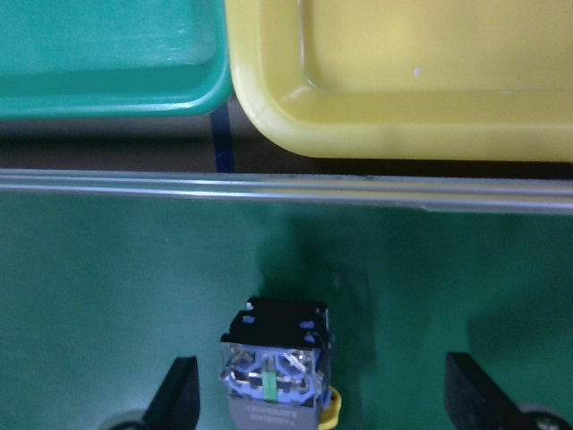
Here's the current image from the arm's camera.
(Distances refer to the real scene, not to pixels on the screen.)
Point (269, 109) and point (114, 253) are 11.9 centimetres apart.
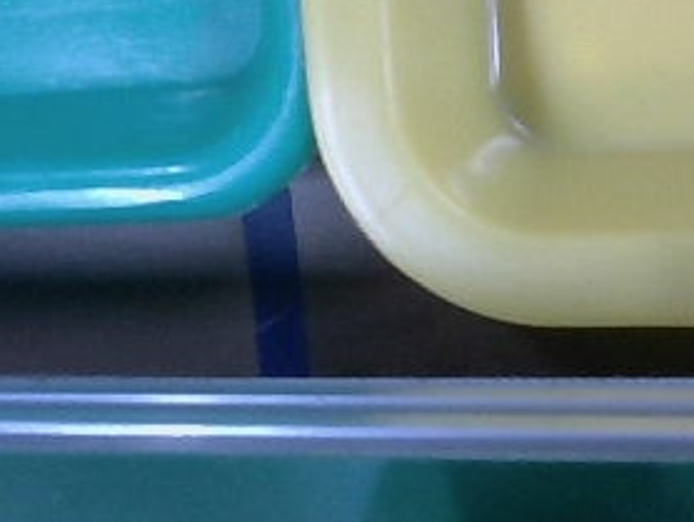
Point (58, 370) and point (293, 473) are 9.6 centimetres apart.
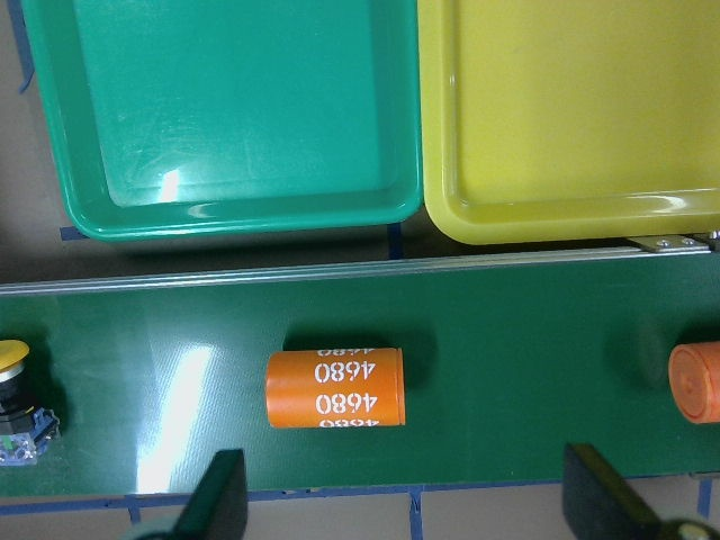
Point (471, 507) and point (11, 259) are 41.8 centimetres apart.
